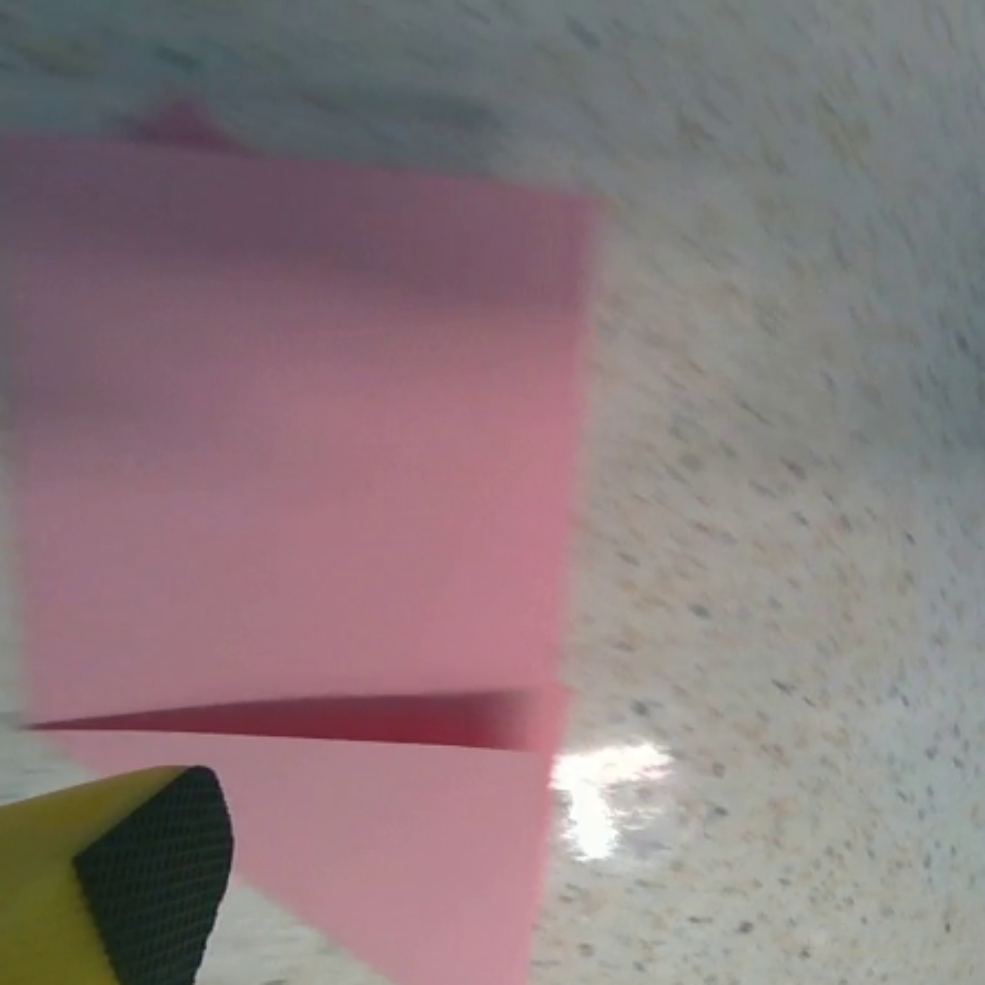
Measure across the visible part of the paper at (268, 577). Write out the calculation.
Real span ≈ 13.7 cm
Edges: (251, 882), (293, 160)
Span in the image = √((293 − 251)² + (882 − 160)²) = 723 px
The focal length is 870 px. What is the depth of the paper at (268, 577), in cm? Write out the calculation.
Depth = focal length × real span ÷ span in the image = 870 × 13.7 ÷ 723 = 16.5 cm
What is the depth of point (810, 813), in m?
0.23
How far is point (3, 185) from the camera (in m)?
0.13
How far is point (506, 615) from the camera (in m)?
0.18
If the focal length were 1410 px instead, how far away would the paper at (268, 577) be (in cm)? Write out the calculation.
Depth = focal length × real span ÷ span in the image = 1410 × 13.7 ÷ 723 = 26.7 cm
